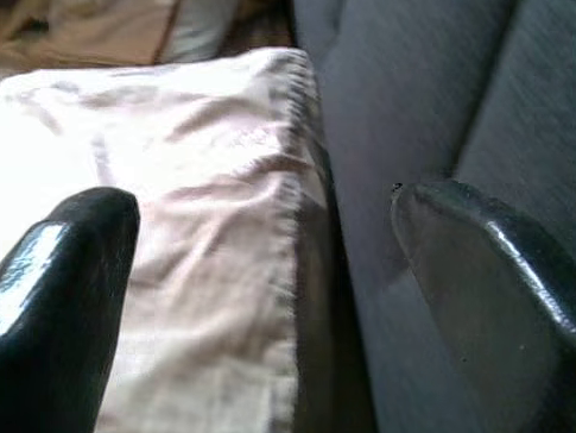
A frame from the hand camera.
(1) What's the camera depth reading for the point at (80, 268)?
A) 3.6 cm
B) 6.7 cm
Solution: B
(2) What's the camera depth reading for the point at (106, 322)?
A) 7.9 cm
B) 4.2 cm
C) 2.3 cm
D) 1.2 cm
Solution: A
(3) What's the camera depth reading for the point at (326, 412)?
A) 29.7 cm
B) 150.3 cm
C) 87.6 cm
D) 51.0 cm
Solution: A
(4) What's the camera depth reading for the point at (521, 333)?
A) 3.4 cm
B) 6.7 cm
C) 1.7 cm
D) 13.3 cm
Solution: B
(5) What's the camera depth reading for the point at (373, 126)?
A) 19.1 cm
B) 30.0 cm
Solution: B
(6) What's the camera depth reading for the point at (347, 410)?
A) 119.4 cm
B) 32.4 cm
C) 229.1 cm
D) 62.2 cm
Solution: B
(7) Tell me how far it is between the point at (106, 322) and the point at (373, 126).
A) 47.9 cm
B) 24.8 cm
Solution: B
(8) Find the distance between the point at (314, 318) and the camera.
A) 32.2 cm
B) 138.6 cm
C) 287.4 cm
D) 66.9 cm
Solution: A
